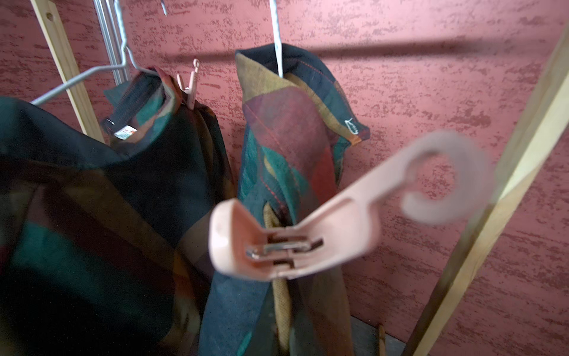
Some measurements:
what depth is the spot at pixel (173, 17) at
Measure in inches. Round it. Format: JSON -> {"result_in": 18}
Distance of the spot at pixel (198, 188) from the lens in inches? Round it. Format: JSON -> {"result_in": 13}
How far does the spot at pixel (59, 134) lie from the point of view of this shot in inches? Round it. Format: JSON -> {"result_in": 6}
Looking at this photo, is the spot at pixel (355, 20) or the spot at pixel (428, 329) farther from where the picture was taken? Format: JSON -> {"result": "spot at pixel (355, 20)"}
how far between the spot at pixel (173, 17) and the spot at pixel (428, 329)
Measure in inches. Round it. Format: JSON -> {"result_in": 27}
